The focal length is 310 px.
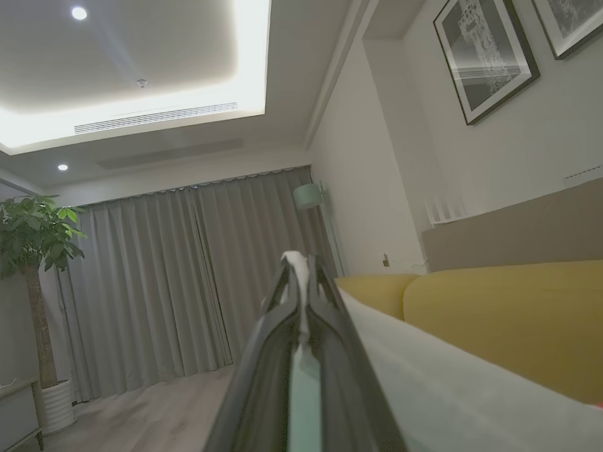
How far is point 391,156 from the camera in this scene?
6.171ft

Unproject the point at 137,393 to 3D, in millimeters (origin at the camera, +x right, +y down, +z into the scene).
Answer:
(-1596, 1632, 2853)

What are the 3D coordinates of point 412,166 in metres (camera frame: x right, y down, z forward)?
(0.656, -0.356, 1.832)

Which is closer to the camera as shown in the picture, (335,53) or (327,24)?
(327,24)

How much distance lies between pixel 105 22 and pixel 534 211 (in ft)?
7.909

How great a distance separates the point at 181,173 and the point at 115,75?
1393mm

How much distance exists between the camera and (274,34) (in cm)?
206.2

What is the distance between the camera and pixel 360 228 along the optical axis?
2.622 metres

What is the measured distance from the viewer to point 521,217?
1093mm

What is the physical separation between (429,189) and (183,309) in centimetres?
274.8

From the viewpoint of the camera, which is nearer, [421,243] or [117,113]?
[421,243]

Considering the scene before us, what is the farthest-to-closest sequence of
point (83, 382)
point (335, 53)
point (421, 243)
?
point (83, 382)
point (335, 53)
point (421, 243)

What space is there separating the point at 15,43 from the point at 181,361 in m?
2.929

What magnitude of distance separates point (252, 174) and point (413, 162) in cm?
219.3

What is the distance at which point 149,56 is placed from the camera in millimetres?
2120

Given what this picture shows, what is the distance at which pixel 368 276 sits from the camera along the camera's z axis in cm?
210.8

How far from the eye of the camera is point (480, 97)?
144.7 cm

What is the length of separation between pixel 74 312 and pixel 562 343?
3925 mm

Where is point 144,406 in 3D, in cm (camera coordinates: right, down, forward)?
(-131.3, 150.6, 244.3)

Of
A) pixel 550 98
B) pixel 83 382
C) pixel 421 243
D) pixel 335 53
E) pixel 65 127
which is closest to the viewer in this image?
pixel 550 98

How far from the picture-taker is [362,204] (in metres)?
2.466

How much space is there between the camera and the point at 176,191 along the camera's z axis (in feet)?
11.563

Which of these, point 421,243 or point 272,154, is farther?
point 272,154
